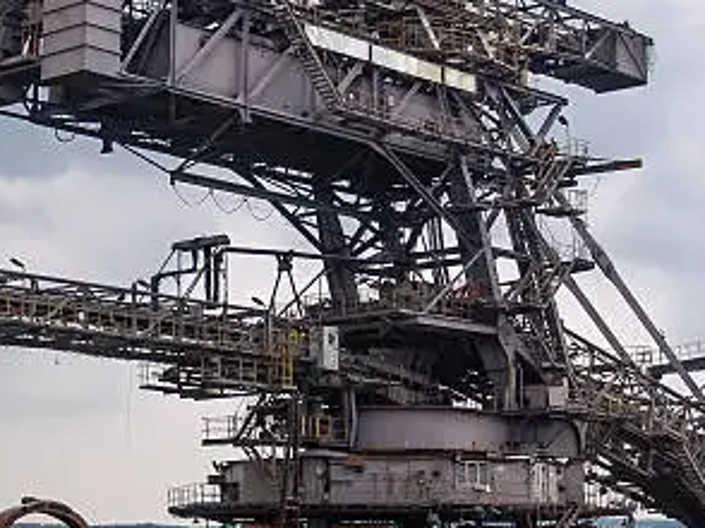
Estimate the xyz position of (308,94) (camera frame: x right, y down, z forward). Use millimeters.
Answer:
(-1414, -5373, 52091)

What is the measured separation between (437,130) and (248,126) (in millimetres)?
9002

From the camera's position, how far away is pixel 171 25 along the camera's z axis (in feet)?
154

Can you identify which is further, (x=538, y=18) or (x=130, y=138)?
(x=538, y=18)

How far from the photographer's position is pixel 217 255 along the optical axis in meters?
53.6

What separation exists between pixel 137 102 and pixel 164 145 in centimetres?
412

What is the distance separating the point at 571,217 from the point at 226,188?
14363 mm

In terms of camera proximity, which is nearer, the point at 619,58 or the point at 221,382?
the point at 221,382

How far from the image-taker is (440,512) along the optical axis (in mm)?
55098

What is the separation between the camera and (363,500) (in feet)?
179

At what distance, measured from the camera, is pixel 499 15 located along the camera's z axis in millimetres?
61105

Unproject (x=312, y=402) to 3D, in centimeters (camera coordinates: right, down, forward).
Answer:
(-137, 475, 5643)

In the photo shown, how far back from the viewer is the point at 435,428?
2214 inches

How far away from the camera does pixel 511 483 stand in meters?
56.1

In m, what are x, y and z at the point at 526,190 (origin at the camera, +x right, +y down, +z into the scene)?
(6.39, -2.70, 61.04)

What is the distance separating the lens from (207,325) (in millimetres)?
50946

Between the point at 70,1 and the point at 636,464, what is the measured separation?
3079cm

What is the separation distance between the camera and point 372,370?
5725 centimetres

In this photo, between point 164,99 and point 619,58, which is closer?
point 164,99

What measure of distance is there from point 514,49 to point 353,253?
960cm

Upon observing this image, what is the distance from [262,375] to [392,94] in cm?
1083
